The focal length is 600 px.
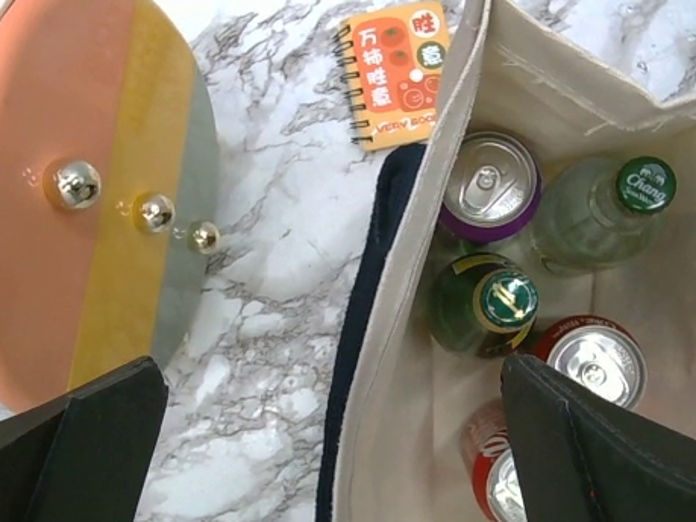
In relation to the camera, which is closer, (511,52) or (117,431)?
(117,431)

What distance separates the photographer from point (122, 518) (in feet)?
0.394

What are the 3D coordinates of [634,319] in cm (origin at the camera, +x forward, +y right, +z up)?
(39.3, 19.3, -3.9)

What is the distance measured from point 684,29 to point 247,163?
0.344m

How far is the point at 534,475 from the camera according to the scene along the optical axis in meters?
0.120

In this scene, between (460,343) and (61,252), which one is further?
(460,343)

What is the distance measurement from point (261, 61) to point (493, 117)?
231 millimetres

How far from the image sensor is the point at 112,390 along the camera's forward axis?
11.6cm

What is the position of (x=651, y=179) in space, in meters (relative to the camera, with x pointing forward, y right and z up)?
(0.271, 0.139, 0.037)

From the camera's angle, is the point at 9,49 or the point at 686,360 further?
the point at 686,360

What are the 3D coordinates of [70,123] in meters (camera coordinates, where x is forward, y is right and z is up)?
(0.263, -0.121, 0.059)

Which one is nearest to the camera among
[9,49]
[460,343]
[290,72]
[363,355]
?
[363,355]

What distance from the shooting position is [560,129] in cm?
27.4

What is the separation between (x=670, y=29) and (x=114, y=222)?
1.361 feet

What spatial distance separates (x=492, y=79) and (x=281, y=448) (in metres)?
0.311

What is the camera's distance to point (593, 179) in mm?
300

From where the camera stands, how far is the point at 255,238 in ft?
1.522

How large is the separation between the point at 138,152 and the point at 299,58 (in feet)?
0.656

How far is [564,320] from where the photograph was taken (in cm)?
33.2

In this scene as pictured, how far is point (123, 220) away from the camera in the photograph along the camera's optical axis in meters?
0.311

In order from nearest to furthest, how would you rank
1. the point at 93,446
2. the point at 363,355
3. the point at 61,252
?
the point at 93,446 → the point at 363,355 → the point at 61,252

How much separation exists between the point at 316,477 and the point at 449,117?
327 mm

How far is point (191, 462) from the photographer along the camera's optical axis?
1.482ft
